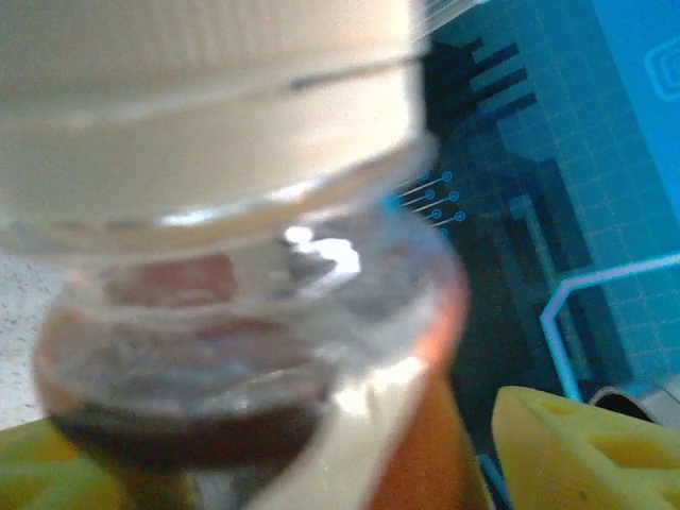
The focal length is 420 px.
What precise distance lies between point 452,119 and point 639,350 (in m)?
0.451

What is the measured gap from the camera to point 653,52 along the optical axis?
1.814 feet

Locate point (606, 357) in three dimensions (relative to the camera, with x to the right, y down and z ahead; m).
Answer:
(0.391, 0.151, 0.601)

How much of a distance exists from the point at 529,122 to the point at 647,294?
0.991ft

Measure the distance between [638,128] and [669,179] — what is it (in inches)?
3.21

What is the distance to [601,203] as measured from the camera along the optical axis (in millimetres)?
595

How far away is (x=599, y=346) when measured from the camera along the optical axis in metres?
0.605

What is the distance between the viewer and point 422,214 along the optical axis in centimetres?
74.2

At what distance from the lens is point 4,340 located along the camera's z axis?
25.8cm

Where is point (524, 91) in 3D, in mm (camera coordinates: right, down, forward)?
(288, -254, 641)

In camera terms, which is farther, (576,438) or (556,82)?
(556,82)

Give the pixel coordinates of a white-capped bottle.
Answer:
[244, 266]

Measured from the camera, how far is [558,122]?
619mm

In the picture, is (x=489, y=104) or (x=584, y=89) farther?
(x=489, y=104)

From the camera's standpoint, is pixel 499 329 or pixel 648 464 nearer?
pixel 648 464

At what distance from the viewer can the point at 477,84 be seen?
678 millimetres

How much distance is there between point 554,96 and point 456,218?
23.4 cm

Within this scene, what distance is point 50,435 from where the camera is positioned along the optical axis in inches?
2.77
